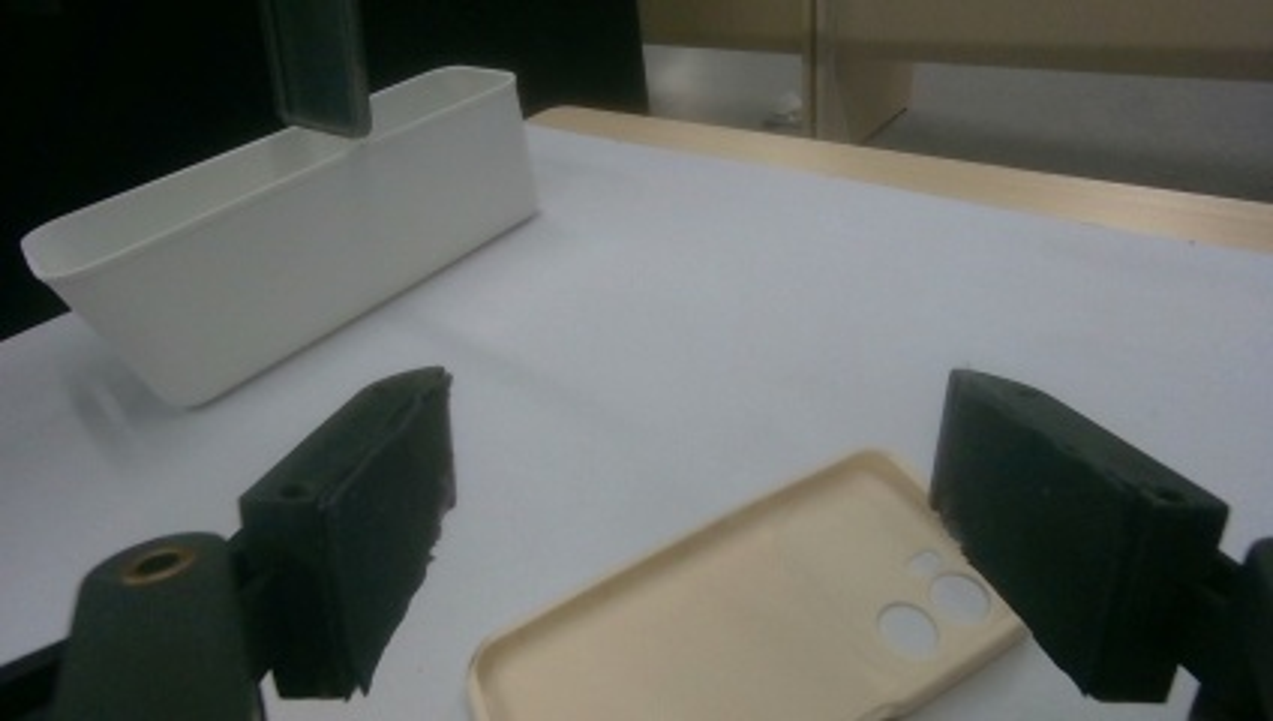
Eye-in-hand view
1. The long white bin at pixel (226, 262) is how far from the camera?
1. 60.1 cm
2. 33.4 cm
2
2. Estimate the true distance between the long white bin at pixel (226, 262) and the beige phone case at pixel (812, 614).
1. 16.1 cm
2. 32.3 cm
2
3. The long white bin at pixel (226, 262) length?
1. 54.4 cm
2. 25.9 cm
2
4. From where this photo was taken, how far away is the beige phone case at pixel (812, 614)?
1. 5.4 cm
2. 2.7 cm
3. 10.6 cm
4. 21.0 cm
4
